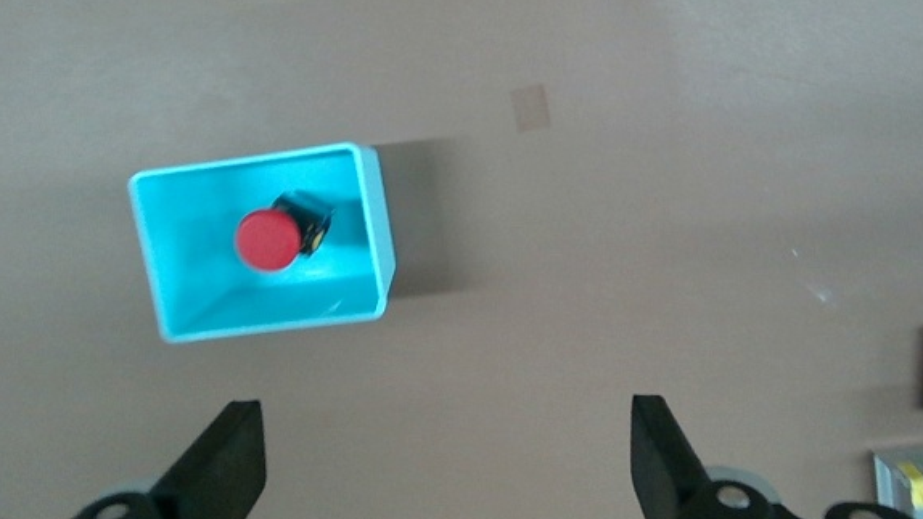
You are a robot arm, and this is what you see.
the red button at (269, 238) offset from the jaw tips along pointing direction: 8.0 inches
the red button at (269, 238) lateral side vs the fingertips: left
